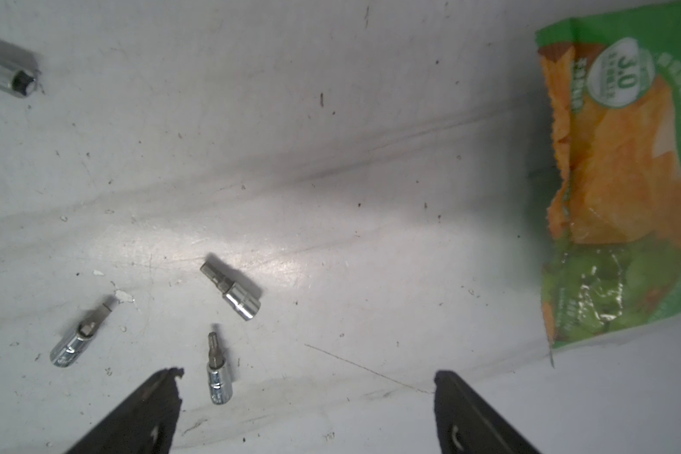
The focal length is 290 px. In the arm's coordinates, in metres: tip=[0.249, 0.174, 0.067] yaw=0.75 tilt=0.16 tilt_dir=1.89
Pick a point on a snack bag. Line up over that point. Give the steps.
Snack bag: at (641, 67)
Where the gripper would land: (303, 289)
Offset right in the image ≈ 0.115 m
Offset up in the image ≈ 0.094 m
Image right, in the arm's axes = (cos(yaw), sin(yaw)) = (cos(0.75), sin(0.75)) = (0.732, 0.682)
Image up, in the arm's axes = (-sin(yaw), cos(yaw)) = (-0.682, 0.732)
Move = offset right × image right + offset up × image up = 0.115 × (0.732, 0.682) + 0.094 × (-0.682, 0.732) = (0.020, 0.147) m
Target = tip + move = (0.249, 0.174) + (0.020, 0.147) = (0.269, 0.321) m
Distance to move = √(0.020² + 0.147²) = 0.148 m
Already lined up (within 0.02 m)? 0.148 ≥ 0.02, so no
